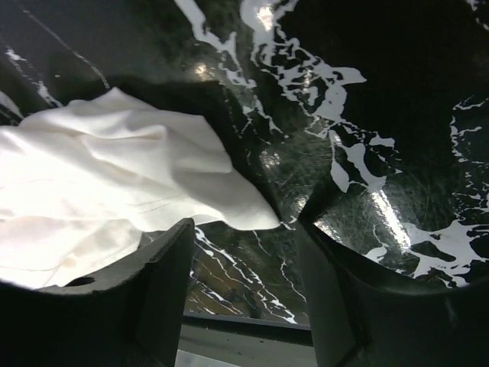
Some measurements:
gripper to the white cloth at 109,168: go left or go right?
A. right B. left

B.

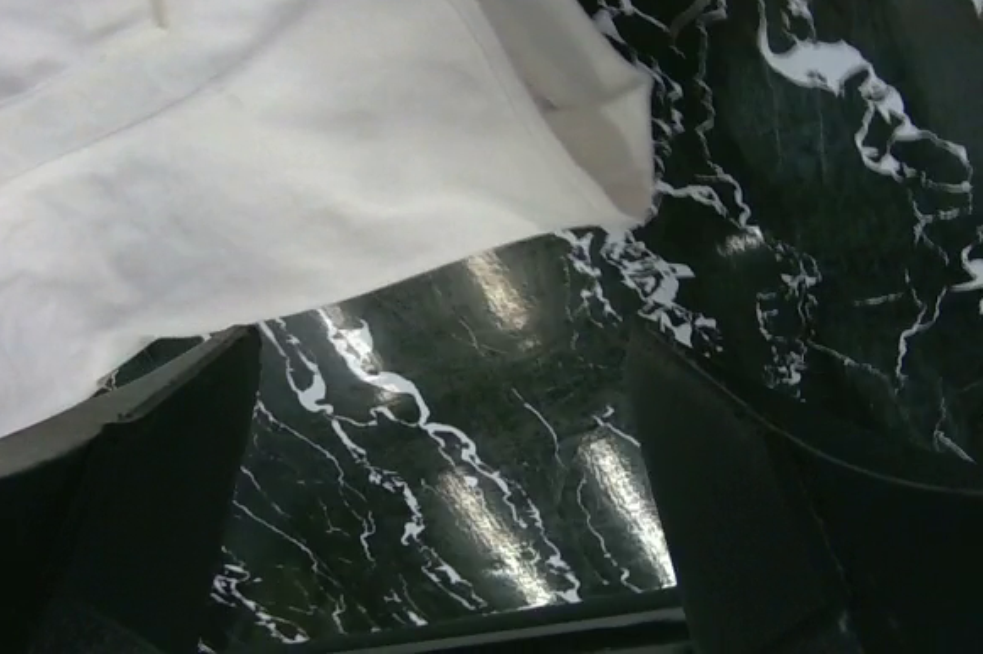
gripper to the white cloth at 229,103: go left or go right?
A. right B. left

B.

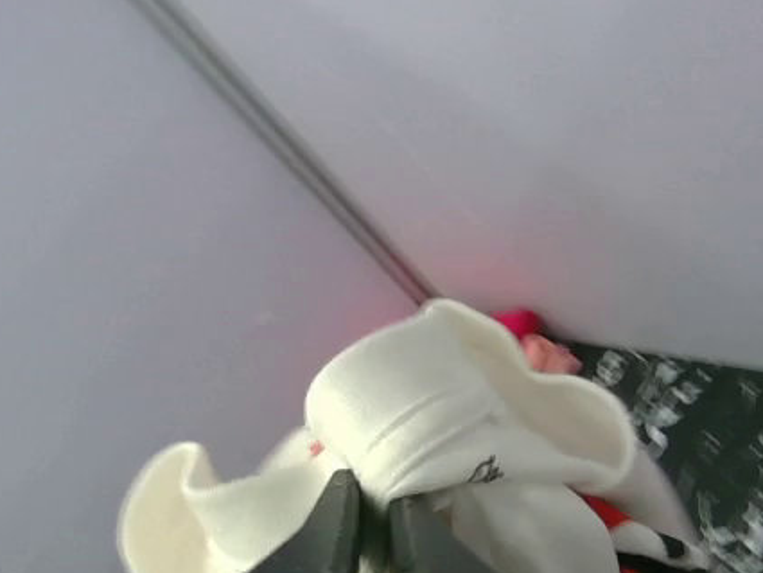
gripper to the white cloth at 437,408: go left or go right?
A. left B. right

B.

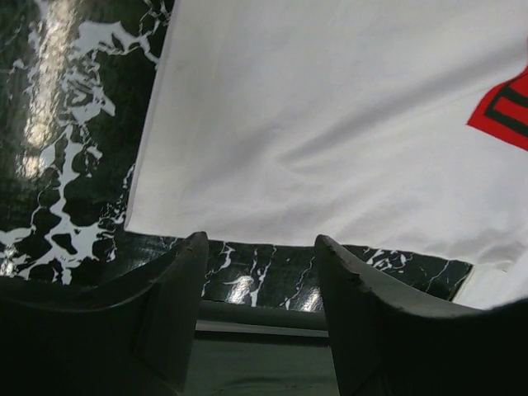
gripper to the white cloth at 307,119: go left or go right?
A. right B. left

A.

